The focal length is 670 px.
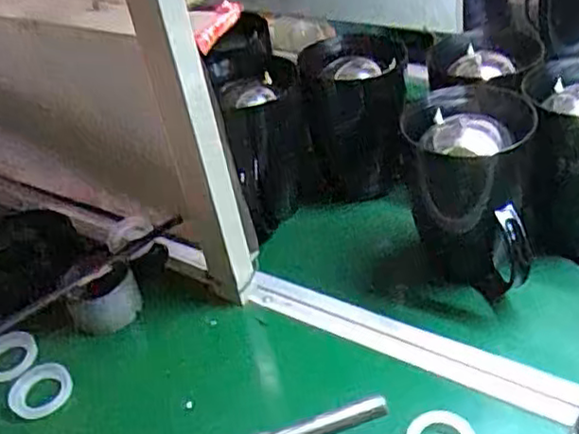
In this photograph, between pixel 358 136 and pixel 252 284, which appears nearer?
pixel 252 284

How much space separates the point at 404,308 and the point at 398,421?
158mm

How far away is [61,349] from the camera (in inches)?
29.91

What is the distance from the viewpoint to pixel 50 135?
890 mm

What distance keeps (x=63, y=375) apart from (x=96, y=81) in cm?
30.9

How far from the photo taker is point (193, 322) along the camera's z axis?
738 millimetres

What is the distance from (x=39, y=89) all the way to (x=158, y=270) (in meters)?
0.261

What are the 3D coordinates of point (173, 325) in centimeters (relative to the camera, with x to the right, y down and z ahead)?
(-12.6, 11.9, 74.5)

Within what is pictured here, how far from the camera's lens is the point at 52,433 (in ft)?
2.470

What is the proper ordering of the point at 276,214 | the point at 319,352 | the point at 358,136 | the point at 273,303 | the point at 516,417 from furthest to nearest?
1. the point at 276,214
2. the point at 358,136
3. the point at 273,303
4. the point at 319,352
5. the point at 516,417

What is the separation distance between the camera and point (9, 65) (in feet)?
2.716

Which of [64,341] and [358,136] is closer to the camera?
[64,341]

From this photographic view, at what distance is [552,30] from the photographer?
100.6 centimetres

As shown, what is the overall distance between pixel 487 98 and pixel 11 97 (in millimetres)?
587

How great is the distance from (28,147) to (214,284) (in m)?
0.344

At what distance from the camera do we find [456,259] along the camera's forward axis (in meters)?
0.744

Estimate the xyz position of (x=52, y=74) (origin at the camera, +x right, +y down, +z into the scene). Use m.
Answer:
(-0.271, -0.164, 0.789)

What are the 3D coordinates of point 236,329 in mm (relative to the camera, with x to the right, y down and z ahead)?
(-56, 118, 711)

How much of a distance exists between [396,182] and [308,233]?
0.127 meters

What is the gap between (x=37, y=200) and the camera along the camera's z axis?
3.111 ft

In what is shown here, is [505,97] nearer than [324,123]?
Yes

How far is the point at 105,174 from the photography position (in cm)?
86.3

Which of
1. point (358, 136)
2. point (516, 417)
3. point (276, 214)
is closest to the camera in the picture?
point (516, 417)
